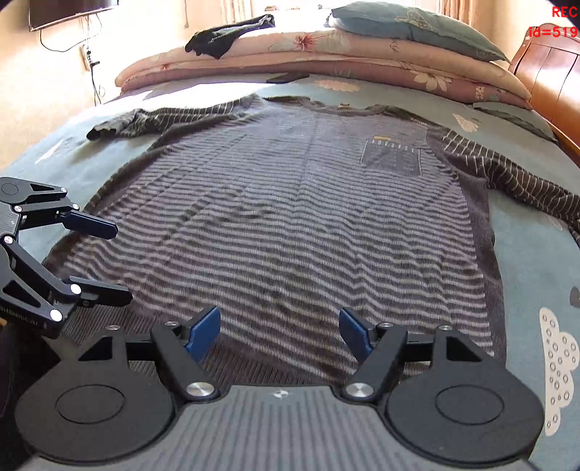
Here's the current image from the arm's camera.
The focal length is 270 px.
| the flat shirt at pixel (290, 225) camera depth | 26.1 centimeters. |
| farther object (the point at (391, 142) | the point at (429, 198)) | The point at (391, 142). |
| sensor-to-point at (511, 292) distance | 19.2 centimeters. |
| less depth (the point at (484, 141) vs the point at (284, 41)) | The point at (484, 141). |
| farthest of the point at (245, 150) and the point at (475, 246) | The point at (245, 150). |
